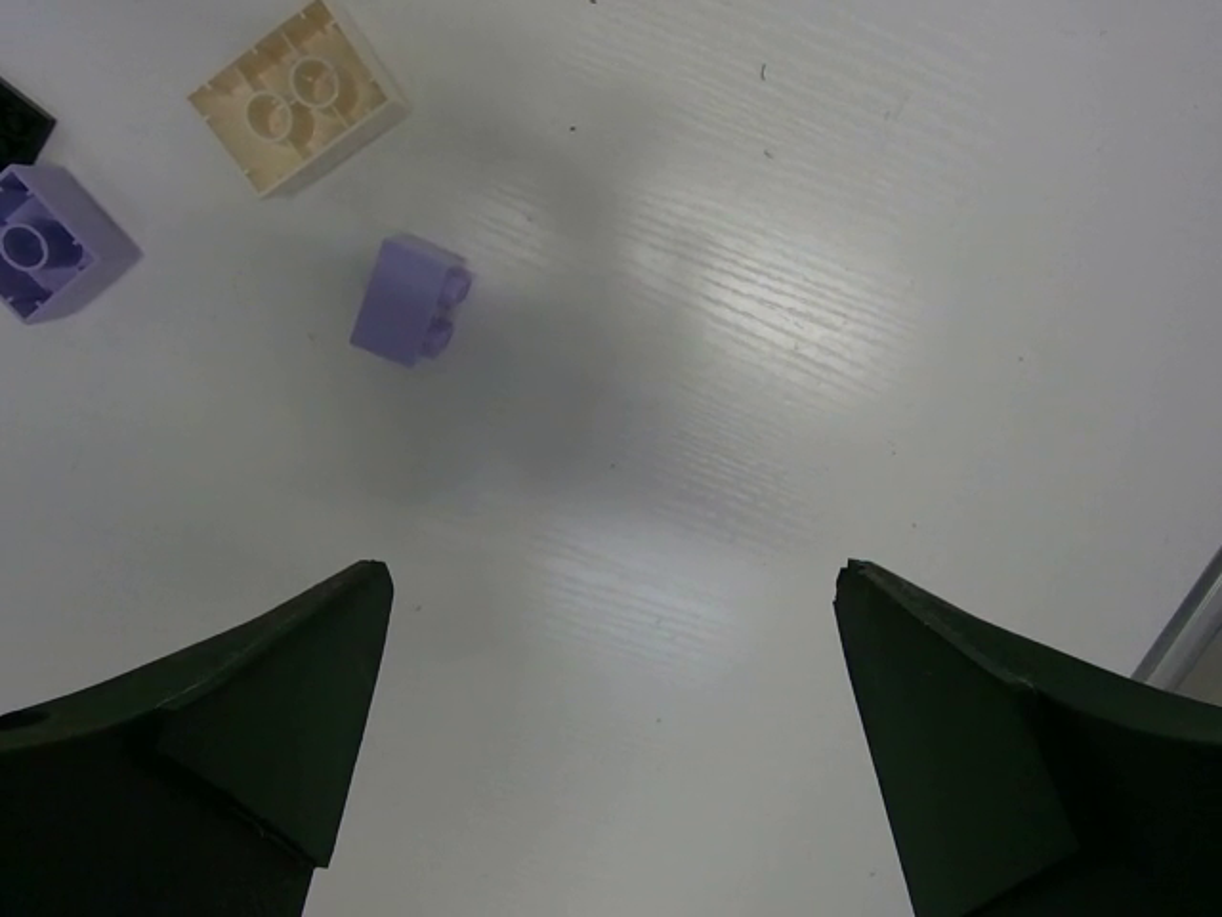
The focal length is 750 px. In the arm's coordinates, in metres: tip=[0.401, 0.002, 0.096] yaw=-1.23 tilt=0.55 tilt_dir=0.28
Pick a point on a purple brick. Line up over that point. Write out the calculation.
Purple brick: pixel (65, 249)
Going straight down, the gripper lands at: (601, 429)
Error right in the picture ≈ -0.153 m
Error up in the picture ≈ 0.060 m
Picture right, in the arm's axes = (cos(yaw), sin(yaw)) = (cos(-1.23), sin(-1.23)) = (0.334, -0.942)
Picture up, in the arm's axes = (-sin(yaw), cos(yaw)) = (0.942, 0.334)
Move = error right × picture right + error up × picture up = -0.153 × (0.334, -0.942) + 0.060 × (0.942, 0.334) = (0.005, 0.164) m
Target = tip + move = (0.401, 0.002) + (0.005, 0.164) = (0.406, 0.166) m
Length of the move = √(0.005² + 0.164²) = 0.164 m
Lined up already (within 0.02 m)? 0.164 ≥ 0.02, so no
